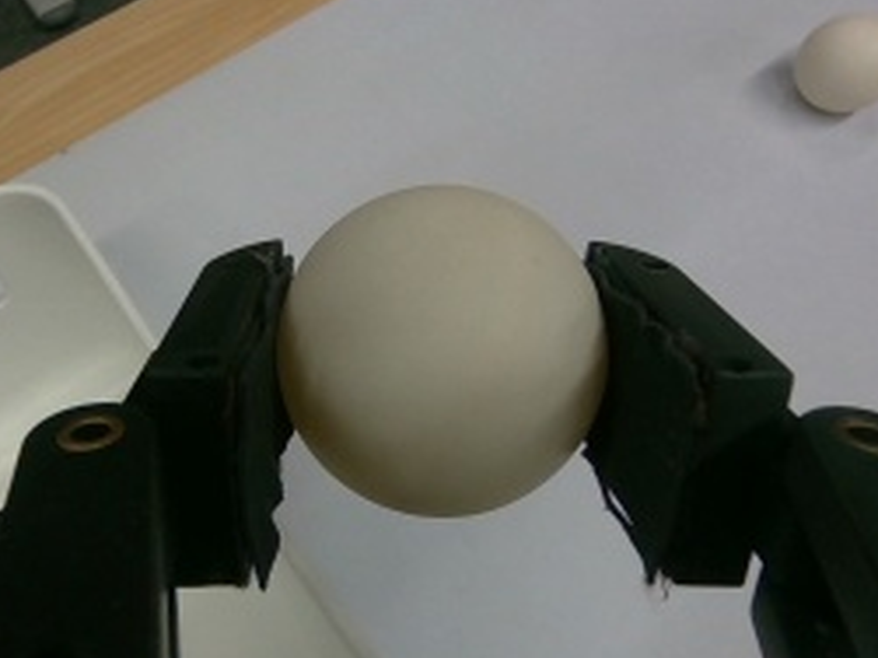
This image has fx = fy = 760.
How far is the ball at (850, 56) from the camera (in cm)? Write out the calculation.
Real size ≈ 3.9 cm
Edge pixels: (850, 15), (850, 113)
Apparent size = 113 - 15 = 98 px
Distance from the camera = focal length · real size / apparent size = 760 · 3.9 / 98 = 30.2 cm
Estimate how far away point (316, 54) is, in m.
0.371
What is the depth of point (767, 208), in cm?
30.8
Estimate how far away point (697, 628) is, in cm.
23.2
